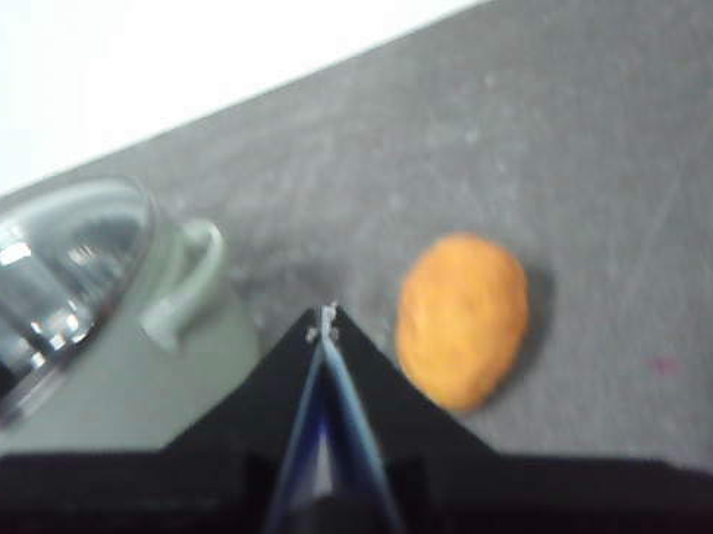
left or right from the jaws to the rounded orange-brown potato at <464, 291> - right
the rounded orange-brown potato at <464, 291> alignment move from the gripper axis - 70 mm to the right, 89 mm down
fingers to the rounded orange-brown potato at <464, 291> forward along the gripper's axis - 172 mm
